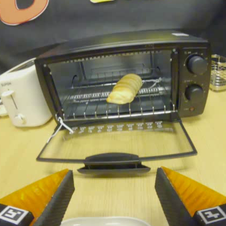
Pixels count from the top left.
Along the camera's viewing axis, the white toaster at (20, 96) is 35 centimeters out.
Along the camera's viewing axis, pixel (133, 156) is 23 centimeters out.
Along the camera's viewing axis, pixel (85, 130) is 38 centimeters out.
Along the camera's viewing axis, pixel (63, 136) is 37 centimeters out.
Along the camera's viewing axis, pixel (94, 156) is 24 centimeters out.
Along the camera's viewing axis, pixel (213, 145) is 27 centimeters out.
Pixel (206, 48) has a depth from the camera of 25 centimeters.
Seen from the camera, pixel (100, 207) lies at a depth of 20 centimeters.
